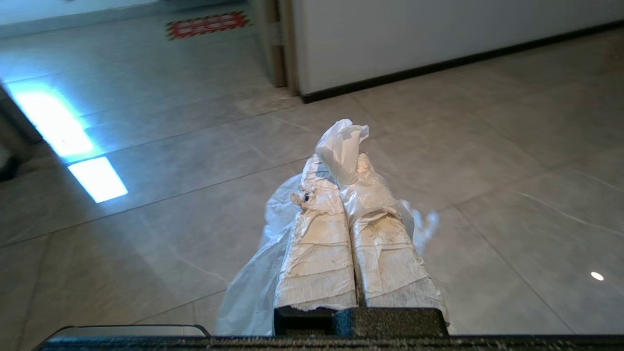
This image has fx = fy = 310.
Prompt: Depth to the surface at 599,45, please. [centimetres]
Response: About 183.0 centimetres.

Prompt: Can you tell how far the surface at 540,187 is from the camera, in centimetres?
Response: About 107.8 centimetres.

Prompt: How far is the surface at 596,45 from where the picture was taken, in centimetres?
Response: About 184.3 centimetres.

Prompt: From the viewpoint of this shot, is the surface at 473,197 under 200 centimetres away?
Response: Yes.

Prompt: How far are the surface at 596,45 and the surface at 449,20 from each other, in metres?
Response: About 1.060 metres.

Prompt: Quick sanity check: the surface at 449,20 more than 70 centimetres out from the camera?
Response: Yes.

